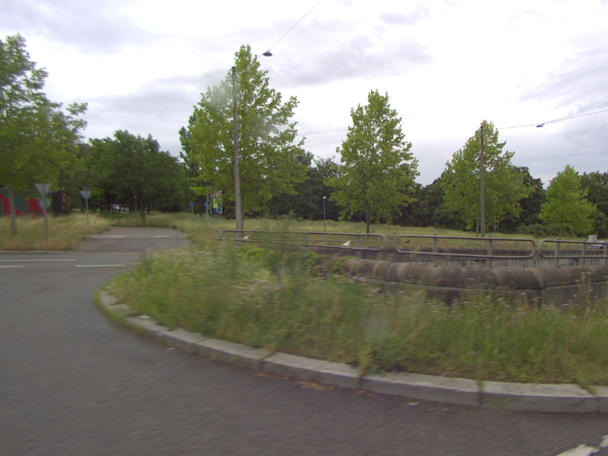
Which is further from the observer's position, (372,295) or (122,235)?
(122,235)

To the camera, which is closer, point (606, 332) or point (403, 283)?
point (606, 332)

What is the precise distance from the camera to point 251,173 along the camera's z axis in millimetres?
28810

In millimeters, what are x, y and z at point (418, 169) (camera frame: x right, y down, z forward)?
(10190, -4945, 35484)

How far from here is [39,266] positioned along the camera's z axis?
43.7ft

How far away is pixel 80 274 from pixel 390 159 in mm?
27327

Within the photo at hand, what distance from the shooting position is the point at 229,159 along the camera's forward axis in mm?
34313

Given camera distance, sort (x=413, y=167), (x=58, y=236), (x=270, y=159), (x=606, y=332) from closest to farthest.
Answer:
1. (x=606, y=332)
2. (x=58, y=236)
3. (x=270, y=159)
4. (x=413, y=167)

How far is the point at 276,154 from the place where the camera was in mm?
29218

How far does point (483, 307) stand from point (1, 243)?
25.9m

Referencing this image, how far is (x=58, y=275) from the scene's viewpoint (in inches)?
448

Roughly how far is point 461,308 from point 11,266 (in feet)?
44.2

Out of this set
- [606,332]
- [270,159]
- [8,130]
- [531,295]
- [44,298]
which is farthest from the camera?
[270,159]

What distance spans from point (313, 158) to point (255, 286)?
68.4 m

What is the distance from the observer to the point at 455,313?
4681mm

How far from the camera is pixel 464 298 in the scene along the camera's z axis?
17.2ft

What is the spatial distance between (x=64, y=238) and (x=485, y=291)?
25.8 metres

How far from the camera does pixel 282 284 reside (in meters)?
5.61

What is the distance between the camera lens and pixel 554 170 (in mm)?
50535

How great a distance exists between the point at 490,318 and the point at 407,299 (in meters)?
1.06

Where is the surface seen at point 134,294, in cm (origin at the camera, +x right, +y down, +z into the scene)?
(-271, 103, 682)

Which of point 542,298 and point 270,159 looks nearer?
point 542,298

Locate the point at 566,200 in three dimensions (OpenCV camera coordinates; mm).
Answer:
(34354, -3443, 50534)
